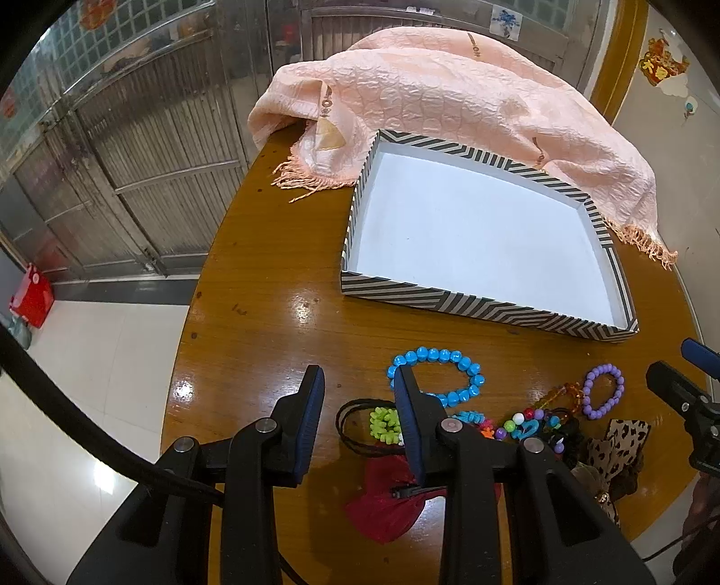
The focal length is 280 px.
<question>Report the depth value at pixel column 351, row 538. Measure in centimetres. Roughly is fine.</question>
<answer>About 14 centimetres.</answer>
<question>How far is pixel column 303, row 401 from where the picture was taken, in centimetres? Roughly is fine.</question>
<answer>It's roughly 9 centimetres from the lens.</answer>
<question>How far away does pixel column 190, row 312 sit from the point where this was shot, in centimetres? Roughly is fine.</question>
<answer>Its depth is about 22 centimetres.</answer>
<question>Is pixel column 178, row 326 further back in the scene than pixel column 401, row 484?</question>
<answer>Yes.</answer>
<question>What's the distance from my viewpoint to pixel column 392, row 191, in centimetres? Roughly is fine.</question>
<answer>It's roughly 29 centimetres from the lens.</answer>
